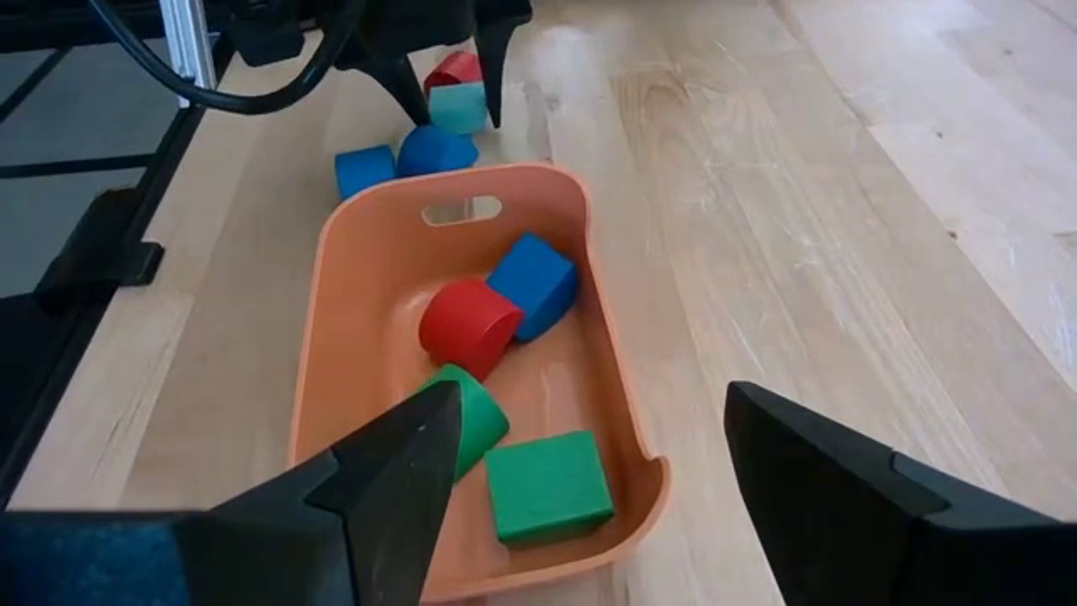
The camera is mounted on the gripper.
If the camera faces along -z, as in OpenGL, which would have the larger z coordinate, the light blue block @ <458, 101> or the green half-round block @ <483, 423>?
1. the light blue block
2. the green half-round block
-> 2. the green half-round block
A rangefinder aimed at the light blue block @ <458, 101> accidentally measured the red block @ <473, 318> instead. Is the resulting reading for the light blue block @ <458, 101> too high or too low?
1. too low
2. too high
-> 1. too low
